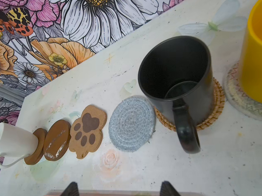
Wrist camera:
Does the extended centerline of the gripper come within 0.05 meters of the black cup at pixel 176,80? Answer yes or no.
no
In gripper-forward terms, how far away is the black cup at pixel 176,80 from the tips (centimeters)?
The black cup at pixel 176,80 is 16.3 centimeters ahead.
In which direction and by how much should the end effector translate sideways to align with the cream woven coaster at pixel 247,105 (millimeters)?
Close to 174 millimeters right.
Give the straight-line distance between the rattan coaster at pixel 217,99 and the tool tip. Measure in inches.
About 7.9 inches straight-line.
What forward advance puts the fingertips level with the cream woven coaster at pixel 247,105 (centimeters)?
The cream woven coaster at pixel 247,105 is 10.6 centimeters ahead.
